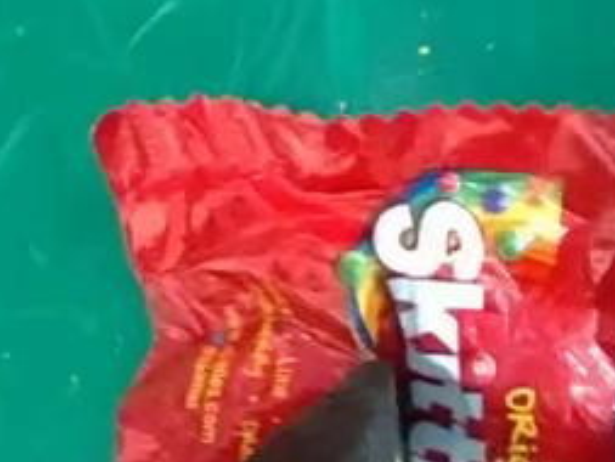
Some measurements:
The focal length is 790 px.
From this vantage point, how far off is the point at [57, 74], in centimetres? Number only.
11.6
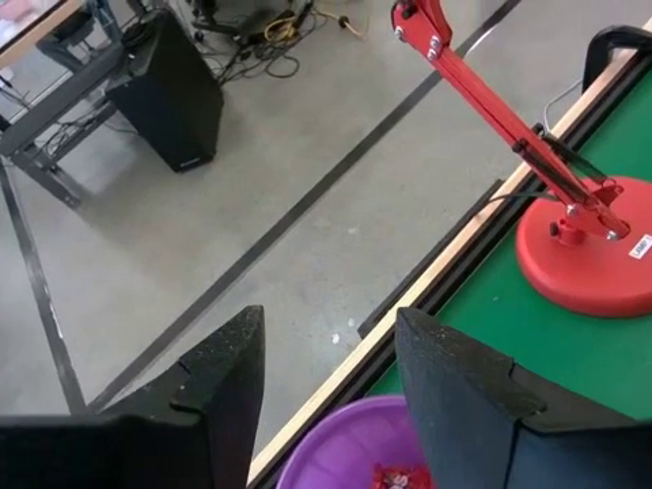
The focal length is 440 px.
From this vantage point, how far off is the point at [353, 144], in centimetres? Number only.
195.2
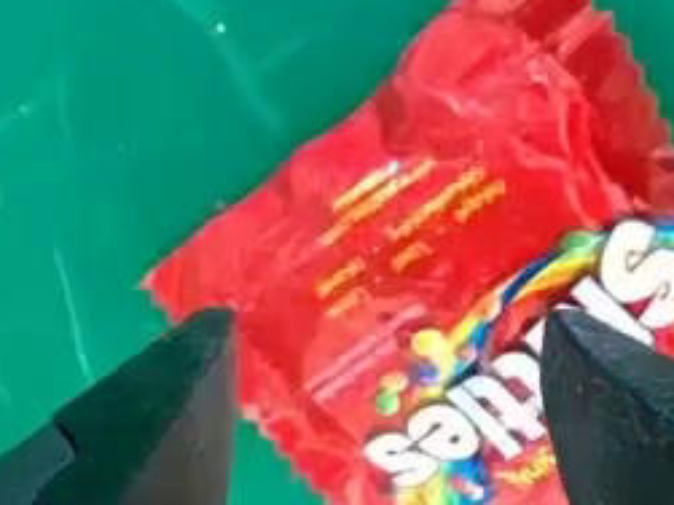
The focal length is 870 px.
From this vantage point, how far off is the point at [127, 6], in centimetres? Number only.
13.9
